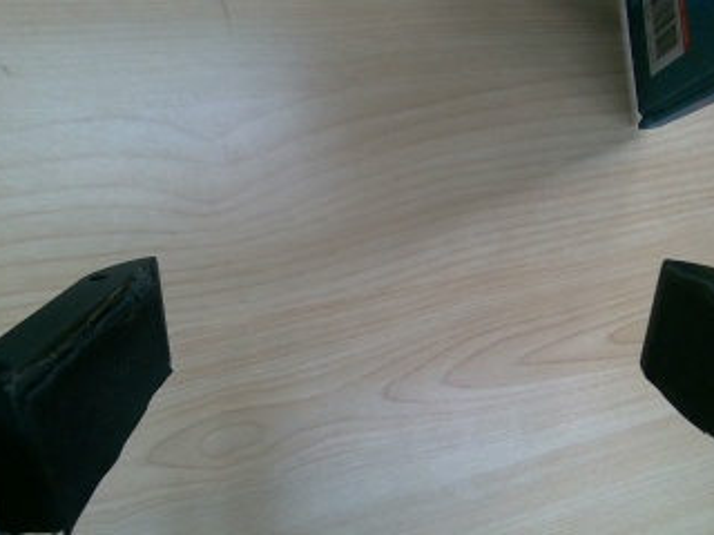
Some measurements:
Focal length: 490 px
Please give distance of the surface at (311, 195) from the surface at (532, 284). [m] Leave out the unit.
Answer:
0.111
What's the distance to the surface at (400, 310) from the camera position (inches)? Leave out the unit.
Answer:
8.4
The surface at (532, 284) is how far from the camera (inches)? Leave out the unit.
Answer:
9.0
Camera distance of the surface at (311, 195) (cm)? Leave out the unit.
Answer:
20.1
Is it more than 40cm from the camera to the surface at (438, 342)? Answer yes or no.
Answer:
No
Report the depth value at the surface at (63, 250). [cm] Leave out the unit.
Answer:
17.9
